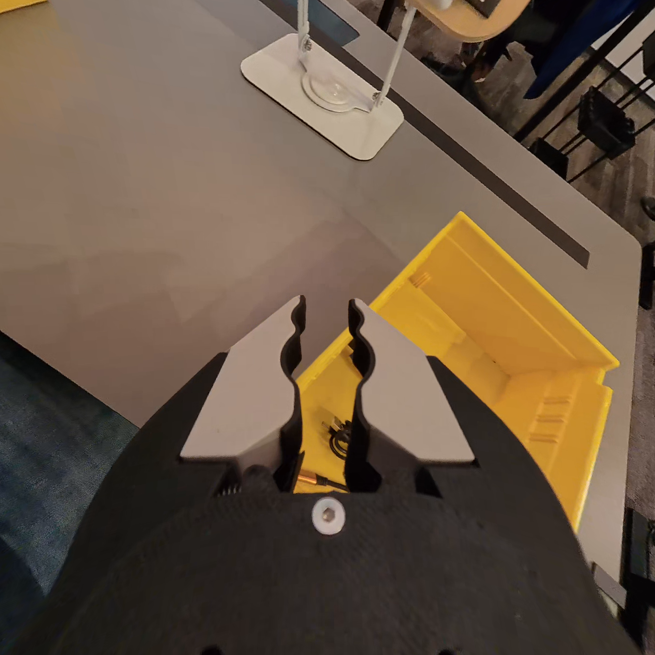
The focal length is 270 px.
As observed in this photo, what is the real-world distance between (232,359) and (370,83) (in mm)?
580

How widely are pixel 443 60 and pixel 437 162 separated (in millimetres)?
2347

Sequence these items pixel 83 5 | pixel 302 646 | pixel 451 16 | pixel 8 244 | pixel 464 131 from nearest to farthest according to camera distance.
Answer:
pixel 302 646, pixel 8 244, pixel 451 16, pixel 83 5, pixel 464 131

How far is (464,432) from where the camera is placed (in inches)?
2.72

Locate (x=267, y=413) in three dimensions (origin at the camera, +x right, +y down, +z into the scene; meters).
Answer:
(-0.016, 0.023, 0.073)

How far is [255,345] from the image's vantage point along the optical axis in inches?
3.87

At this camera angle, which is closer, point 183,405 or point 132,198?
point 183,405

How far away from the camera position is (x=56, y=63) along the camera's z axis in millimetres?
307

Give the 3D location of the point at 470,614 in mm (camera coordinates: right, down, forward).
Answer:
(21, 41, 39)

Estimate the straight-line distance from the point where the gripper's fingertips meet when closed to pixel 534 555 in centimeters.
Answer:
12.3

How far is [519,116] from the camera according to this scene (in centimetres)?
207.0

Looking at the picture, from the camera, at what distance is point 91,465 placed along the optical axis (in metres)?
0.25

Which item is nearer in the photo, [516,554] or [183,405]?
[516,554]

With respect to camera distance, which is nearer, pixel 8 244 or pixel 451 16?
pixel 8 244

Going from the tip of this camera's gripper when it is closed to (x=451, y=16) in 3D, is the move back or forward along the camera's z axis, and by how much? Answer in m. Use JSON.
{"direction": "forward", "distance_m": 0.120}

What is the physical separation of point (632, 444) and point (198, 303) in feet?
6.60

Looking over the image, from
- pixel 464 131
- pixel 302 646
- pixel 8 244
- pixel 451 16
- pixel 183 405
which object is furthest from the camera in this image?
pixel 464 131

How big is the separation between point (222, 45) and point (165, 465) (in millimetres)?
560

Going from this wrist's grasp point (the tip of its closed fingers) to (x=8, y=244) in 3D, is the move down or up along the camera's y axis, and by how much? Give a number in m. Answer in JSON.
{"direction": "up", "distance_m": 0.057}

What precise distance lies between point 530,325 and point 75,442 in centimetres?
45.6

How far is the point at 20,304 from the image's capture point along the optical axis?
227 mm

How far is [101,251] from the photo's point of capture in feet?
0.85

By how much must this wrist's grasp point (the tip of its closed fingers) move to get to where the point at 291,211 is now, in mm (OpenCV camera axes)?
(-45, -127, 185)

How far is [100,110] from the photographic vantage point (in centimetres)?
30.5

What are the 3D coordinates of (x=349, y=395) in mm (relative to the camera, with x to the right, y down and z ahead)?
(23, 69, 281)

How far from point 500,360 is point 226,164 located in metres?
0.41

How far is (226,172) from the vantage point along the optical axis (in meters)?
0.33
